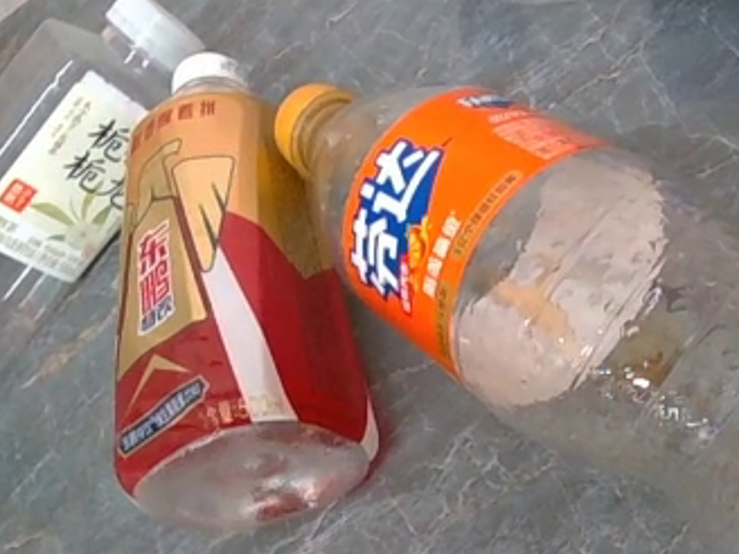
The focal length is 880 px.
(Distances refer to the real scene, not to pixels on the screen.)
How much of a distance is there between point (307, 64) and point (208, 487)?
207 mm

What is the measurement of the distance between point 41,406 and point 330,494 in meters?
0.190

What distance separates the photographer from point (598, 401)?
0.174 m

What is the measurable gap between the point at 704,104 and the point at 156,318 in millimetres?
174

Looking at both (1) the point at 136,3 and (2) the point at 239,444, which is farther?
(1) the point at 136,3

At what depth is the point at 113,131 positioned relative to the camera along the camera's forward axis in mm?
391

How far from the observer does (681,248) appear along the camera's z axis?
0.560 ft

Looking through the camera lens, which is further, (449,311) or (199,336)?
(199,336)

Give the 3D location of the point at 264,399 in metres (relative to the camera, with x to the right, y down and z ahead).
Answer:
(-0.027, 0.033, 0.235)

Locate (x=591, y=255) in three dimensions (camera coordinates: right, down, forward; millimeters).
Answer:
(45, -4, 178)

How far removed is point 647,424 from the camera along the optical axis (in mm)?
166

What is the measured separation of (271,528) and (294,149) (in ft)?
0.409

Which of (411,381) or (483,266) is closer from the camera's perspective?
(483,266)

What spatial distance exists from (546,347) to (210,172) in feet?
0.484

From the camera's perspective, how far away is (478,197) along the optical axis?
200 millimetres

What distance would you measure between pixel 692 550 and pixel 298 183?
0.176 metres

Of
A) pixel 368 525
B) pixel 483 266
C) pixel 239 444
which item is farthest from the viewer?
pixel 368 525

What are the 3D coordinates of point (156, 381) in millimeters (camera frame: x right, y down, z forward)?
(-59, 30, 251)

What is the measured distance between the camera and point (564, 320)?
17.9 cm

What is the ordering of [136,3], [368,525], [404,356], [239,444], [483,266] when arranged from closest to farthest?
[483,266]
[239,444]
[368,525]
[404,356]
[136,3]

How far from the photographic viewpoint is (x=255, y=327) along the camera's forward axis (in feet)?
0.819

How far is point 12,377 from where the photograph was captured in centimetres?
43.4

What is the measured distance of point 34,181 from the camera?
0.389 metres
